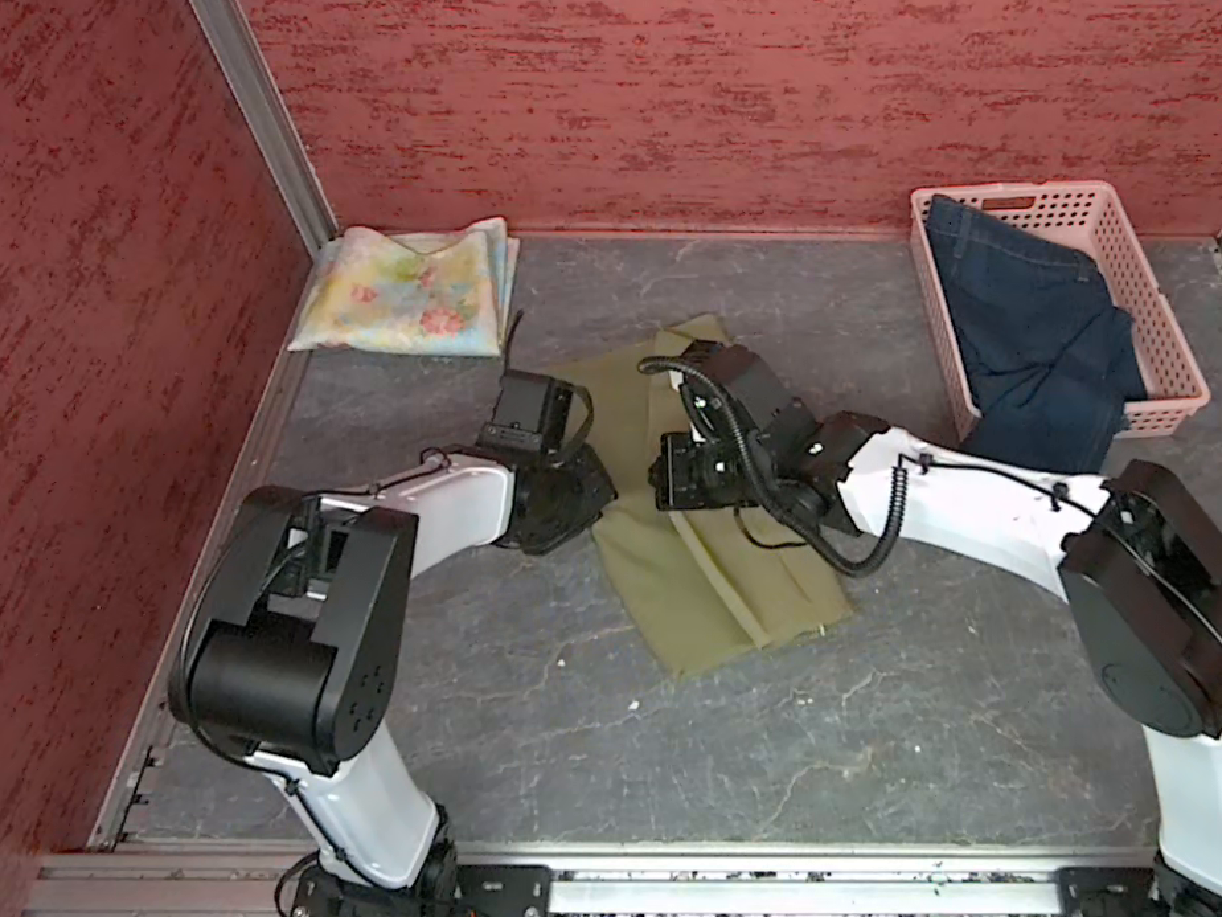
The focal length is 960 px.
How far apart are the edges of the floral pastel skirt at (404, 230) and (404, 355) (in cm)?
19.4
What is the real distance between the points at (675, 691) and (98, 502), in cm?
53.2
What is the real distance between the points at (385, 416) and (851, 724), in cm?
59.5
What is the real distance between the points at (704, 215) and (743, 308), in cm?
15.8
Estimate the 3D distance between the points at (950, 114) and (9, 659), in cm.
102.8
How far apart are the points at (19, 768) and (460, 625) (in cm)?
34.5
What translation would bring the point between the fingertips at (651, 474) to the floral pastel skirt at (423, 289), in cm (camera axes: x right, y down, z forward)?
-29.5, -18.5, 24.3
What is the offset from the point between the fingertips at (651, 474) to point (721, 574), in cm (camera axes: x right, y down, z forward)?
6.7, 8.3, -4.6
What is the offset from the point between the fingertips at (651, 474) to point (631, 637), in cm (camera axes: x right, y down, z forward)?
-1.8, 15.3, -0.3
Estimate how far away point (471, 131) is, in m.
1.143
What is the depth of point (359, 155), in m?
1.177
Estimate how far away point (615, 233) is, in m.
1.271
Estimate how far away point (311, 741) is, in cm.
47.2
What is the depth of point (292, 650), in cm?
48.1
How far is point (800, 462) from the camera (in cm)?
69.8
